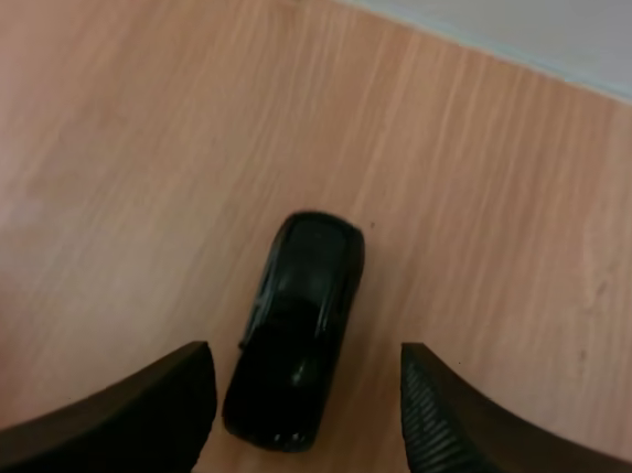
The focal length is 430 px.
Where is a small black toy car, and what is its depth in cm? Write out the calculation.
Position in the image: (296, 329)
Endpoints: (262, 448), (326, 214)
Apparent size = sqrt((326 - 262)**2 + (448 - 214)**2) = 243 px
True size ~ 6.8 cm
Depth = focal length * true size / apparent size = 430 * 6.8 / 243 = 12.0 cm
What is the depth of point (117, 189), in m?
0.145
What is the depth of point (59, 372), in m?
0.131
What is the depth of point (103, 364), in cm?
13.2
